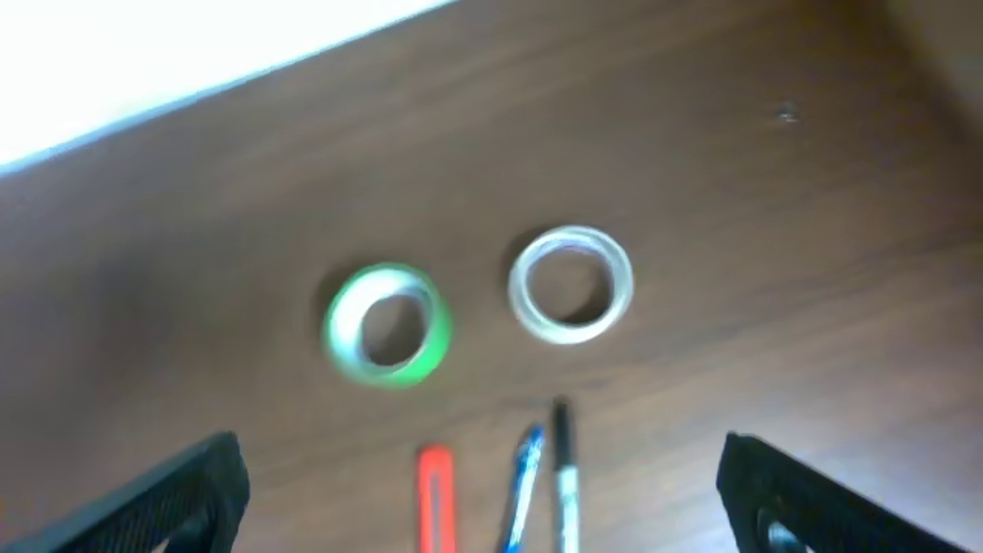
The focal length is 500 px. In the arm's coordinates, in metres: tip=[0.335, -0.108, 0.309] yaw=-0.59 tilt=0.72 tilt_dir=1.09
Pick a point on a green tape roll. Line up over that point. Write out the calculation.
Green tape roll: at (384, 281)
Spot straight below the gripper: (527, 431)
Offset right in the picture ≈ -0.115 m
Offset up in the picture ≈ 0.117 m
Picture right, in the arm's axes = (cos(yaw), sin(yaw)) = (cos(-0.59), sin(-0.59)) = (0.831, -0.556)
Picture up, in the arm's axes = (-sin(yaw), cos(yaw)) = (0.556, 0.831)
Move = offset right × picture right + offset up × picture up = -0.115 × (0.831, -0.556) + 0.117 × (0.556, 0.831) = (-0.031, 0.161) m
New position = tip + move = (0.335, -0.108) + (-0.031, 0.161) = (0.304, 0.053) m
Length of the move = √((-0.031)² + 0.161²) = 0.164 m
Lined up already (within 0.02 m)? 0.164 ≥ 0.02, so no
